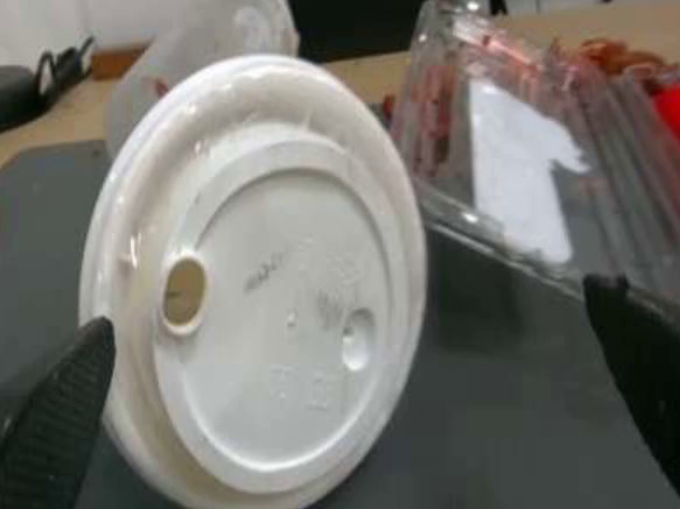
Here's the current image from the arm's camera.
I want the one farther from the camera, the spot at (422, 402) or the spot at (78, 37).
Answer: The spot at (78, 37)
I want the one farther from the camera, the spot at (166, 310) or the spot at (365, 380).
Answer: The spot at (365, 380)
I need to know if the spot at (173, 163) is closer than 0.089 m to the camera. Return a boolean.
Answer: False
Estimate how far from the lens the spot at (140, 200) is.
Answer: 0.127 m
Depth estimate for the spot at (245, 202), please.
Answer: 0.132 m
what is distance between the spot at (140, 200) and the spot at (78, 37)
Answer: 0.641 m
